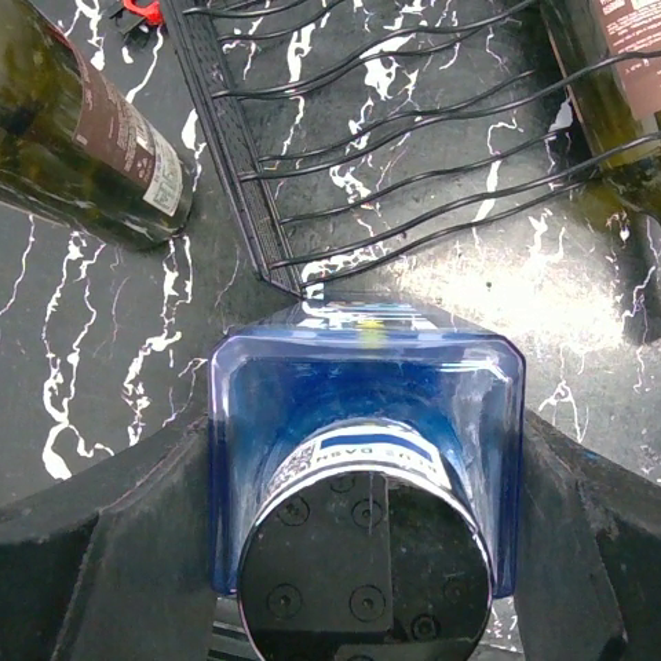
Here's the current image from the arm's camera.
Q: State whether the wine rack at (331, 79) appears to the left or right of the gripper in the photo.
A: left
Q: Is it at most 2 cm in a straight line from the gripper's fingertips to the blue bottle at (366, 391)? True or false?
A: false
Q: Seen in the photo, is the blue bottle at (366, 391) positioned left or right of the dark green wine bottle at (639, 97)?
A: left
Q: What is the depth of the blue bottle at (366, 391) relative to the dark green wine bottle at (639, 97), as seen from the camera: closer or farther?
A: closer
